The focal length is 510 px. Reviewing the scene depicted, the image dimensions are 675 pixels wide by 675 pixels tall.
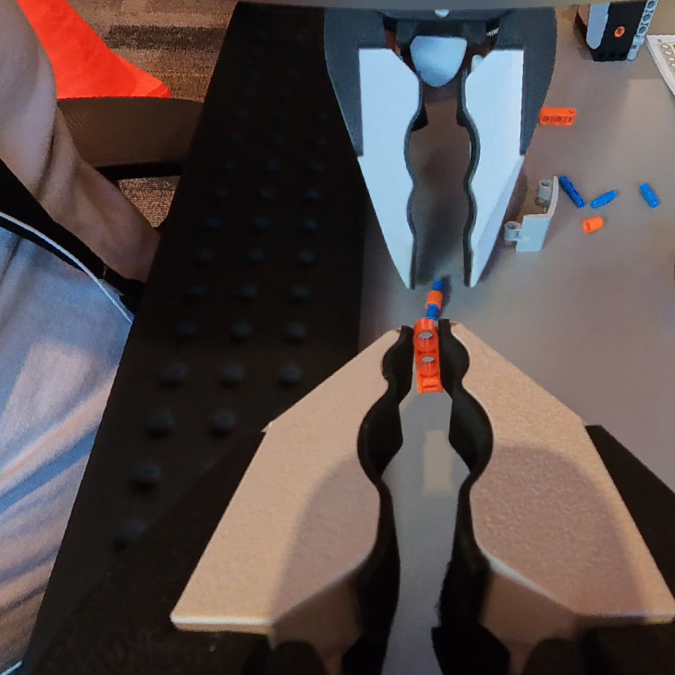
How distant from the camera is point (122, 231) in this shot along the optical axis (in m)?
0.32

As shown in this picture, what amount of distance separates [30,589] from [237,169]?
224 millimetres

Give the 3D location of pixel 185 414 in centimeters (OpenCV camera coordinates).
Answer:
(-5.7, 3.2, 21.6)

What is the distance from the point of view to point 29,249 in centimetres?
24.5

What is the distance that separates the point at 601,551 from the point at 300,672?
42 millimetres

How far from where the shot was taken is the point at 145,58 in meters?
1.74

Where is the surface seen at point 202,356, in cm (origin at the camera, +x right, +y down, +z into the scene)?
(-5.3, 0.9, 23.0)

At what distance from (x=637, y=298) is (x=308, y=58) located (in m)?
0.25

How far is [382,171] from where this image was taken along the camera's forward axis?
0.757ft

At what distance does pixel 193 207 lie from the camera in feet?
0.93

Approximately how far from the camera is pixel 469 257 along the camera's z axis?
0.789 ft

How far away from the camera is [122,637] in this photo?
66 mm

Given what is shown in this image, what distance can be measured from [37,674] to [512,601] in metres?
0.06

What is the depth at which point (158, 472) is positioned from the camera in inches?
8.00

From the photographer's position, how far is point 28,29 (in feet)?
0.88

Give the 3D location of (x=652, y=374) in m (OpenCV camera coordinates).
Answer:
(0.151, 0.018, 0.219)
